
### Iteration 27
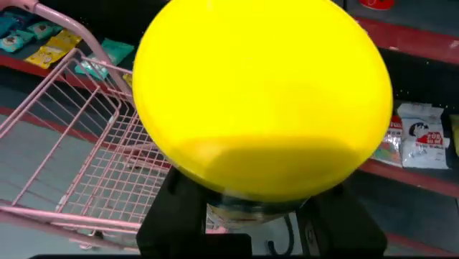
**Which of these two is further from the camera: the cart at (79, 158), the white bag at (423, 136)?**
the cart

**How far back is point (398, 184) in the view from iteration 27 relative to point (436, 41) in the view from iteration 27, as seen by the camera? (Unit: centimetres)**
72.0 cm

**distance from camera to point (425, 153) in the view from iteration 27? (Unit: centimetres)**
73.0 cm


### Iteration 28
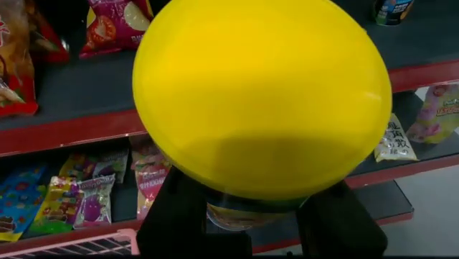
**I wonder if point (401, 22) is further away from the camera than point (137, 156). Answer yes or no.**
no

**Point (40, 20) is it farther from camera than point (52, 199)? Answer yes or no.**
no

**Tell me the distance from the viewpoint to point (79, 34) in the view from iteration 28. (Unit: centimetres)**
48.3 cm

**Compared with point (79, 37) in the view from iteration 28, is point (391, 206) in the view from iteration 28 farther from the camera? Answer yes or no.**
yes

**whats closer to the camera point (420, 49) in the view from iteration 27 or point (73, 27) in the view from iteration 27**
point (420, 49) in the view from iteration 27

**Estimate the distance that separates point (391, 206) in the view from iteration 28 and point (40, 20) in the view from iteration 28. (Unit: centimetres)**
137.3 cm

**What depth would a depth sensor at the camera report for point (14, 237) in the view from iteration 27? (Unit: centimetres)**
101.1 cm

